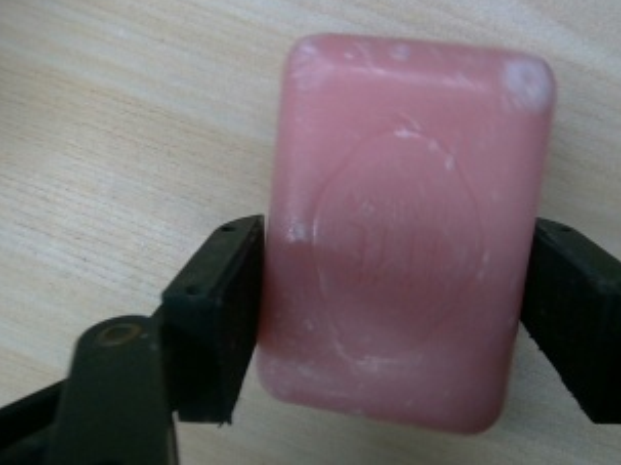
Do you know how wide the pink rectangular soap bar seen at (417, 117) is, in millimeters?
48 mm.
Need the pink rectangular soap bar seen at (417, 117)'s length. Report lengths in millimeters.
69 mm.
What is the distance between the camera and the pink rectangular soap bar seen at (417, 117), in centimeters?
8 cm.
